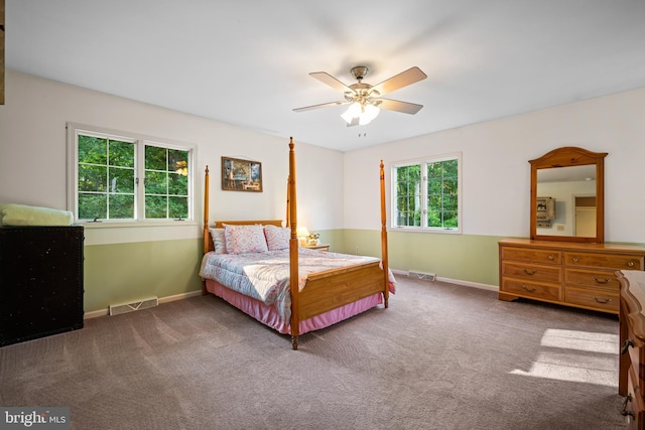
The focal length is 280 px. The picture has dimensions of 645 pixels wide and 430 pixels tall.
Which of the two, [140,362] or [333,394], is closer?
[333,394]

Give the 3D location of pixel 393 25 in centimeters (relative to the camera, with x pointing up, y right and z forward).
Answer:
(140, 52, 206)

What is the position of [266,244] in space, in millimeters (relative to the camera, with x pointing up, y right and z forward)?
(-439, -840, 4191)

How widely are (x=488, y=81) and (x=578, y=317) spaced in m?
2.79

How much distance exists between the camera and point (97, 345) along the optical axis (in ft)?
8.18

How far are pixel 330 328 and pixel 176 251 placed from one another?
7.82ft

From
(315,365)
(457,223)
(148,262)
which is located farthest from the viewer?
(457,223)

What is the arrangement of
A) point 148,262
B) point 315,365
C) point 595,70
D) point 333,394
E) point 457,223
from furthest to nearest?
point 457,223 → point 148,262 → point 595,70 → point 315,365 → point 333,394

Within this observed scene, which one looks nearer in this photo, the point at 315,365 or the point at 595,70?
the point at 315,365

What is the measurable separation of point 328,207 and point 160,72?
12.6 feet

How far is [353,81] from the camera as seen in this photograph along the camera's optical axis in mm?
2955

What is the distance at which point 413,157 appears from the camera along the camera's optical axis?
5121 millimetres

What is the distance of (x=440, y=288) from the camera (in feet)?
14.2

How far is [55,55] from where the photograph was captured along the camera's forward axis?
2.50 metres

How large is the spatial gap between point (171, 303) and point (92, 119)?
2.40 meters

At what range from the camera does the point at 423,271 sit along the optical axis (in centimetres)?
497

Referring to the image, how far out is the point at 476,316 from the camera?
3.18m

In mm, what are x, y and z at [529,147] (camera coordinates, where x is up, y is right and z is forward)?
(944, 2894, 3902)

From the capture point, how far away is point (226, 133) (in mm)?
4344

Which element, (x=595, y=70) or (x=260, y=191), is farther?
(x=260, y=191)

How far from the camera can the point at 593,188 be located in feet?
11.4

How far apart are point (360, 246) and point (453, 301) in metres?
2.52

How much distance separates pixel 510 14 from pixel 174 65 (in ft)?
9.18
